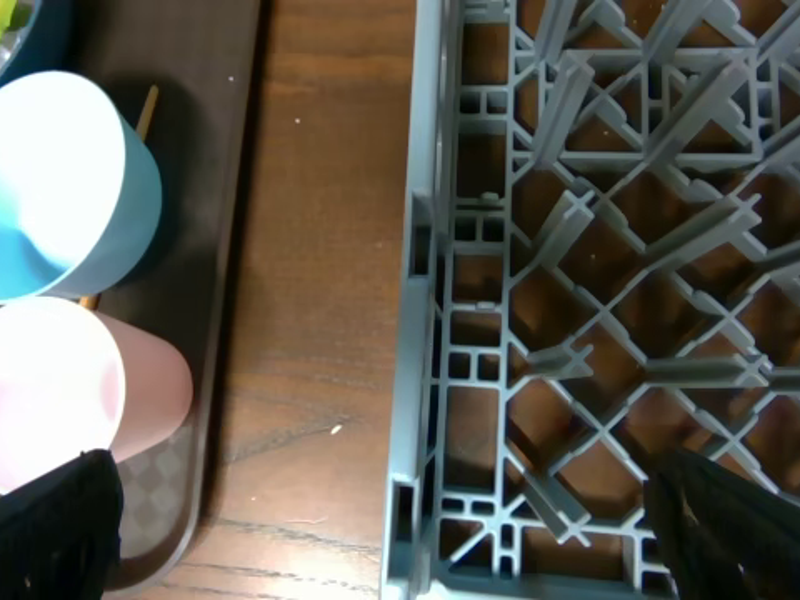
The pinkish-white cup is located 8.7 in from the end effector's fingertips.
